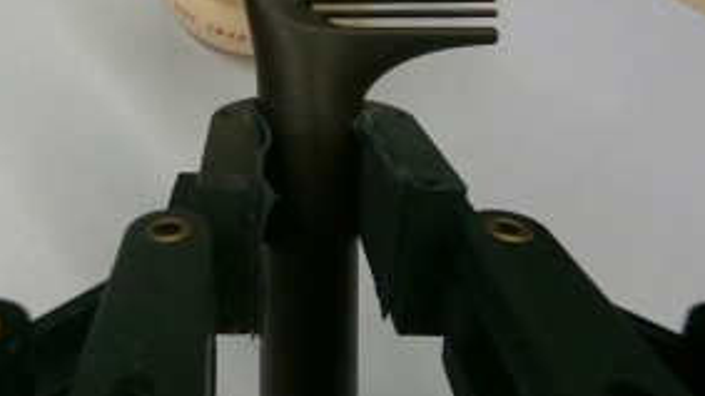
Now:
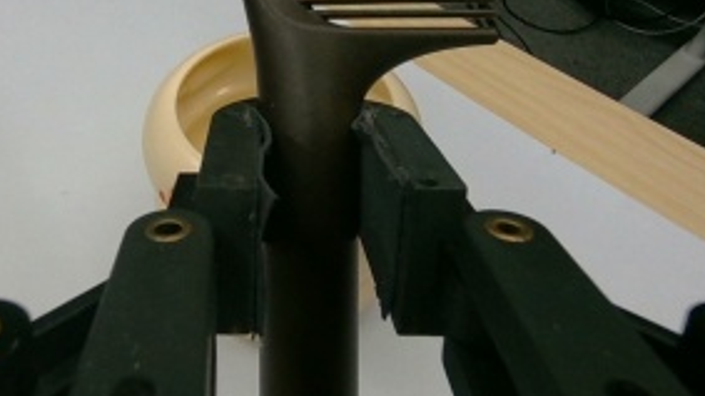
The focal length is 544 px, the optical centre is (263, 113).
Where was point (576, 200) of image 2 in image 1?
out of view
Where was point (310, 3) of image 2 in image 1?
moved
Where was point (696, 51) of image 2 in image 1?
out of view
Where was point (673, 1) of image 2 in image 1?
out of view
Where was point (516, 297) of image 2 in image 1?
on the gripper
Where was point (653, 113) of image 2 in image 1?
out of view
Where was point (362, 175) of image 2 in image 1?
on the gripper
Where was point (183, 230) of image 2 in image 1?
on the gripper
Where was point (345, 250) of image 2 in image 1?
on the gripper
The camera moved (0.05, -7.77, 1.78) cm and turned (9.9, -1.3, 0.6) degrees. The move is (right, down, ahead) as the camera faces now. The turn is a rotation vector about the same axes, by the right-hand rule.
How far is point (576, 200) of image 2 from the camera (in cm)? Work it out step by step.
In image 1: out of view, so can't triangulate
Depth by eye ≈ 28.1 cm
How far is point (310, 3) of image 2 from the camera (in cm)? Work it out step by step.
In image 1: it moved, so can't triangulate
Depth by eye ≈ 9.7 cm
